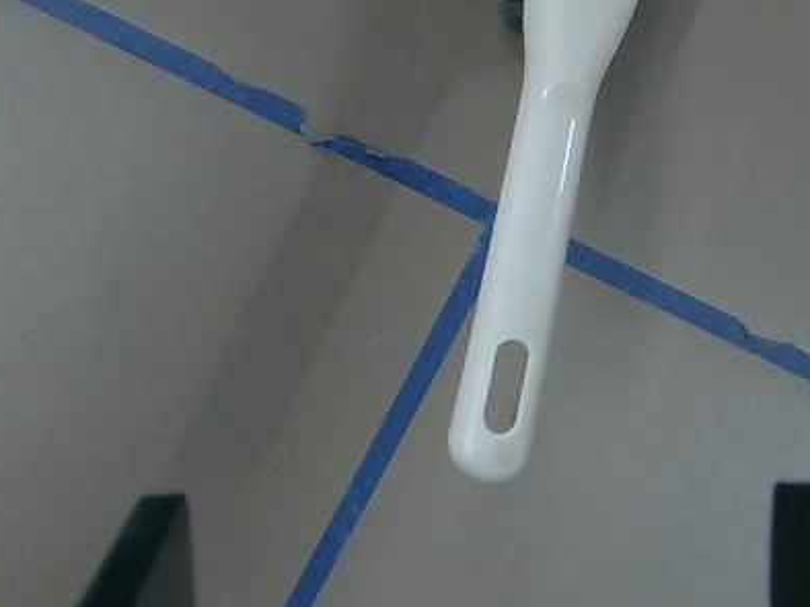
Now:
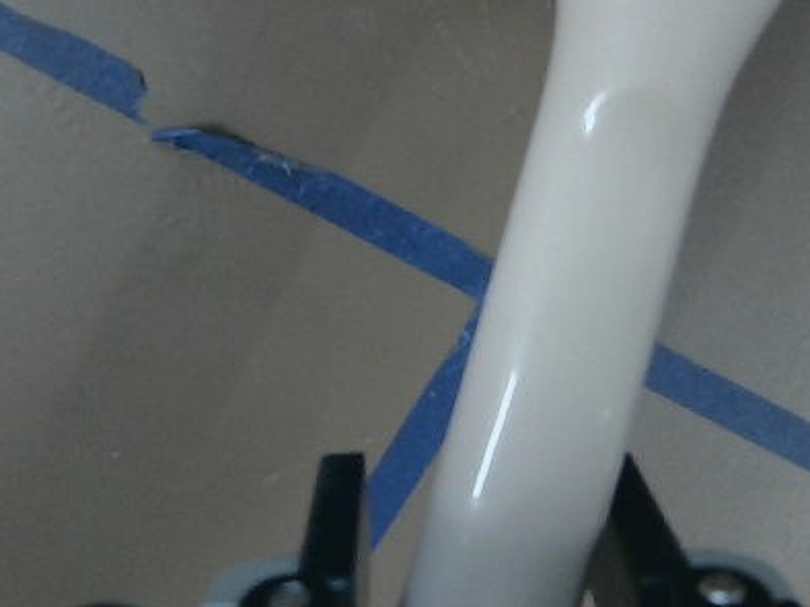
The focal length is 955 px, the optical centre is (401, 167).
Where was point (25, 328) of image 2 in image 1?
[235, 256]
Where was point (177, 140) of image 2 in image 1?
[323, 144]
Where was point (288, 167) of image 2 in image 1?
[382, 156]
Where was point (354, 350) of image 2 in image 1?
[419, 258]
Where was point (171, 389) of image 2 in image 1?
[317, 288]
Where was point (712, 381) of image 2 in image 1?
[613, 264]
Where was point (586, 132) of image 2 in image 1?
[539, 107]
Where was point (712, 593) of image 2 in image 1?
on the gripper
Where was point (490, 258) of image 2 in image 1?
[490, 200]
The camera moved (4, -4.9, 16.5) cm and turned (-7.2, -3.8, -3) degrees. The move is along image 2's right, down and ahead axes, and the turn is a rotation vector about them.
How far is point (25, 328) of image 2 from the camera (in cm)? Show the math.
In image 1: (235, 256)
Lens distortion: small
Corrected for the turn = (235, 256) rotated by (7.2, 3.8, 3) degrees = (299, 128)
Disparity in x = 299 - 25 = 274 px
Pixels from centre = 299 - 401 = -102 px
Depth = (focal length * move right - pixels from centre * move ahead) / disparity = (955 * 4 - (-102) * 16.5) / 274 = (3820 - (-1683)) / 274 = 5503 / 274 = 20.1 cm
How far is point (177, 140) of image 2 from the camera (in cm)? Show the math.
In image 1: (323, 144)
Lens distortion: small
Corrected for the turn = (323, 144) rotated by (7.2, 3.8, 3) degrees = (391, 21)
Disparity in x = 391 - 177 = 214 px
Pixels from centre = 391 - 401 = -10 px
Depth = (focal length * move right - pixels from centre * move ahead) / disparity = (955 * 4 - (-10) * 16.5) / 214 = (3820 - (-165)) / 214 = 3985 / 214 = 18.6 cm
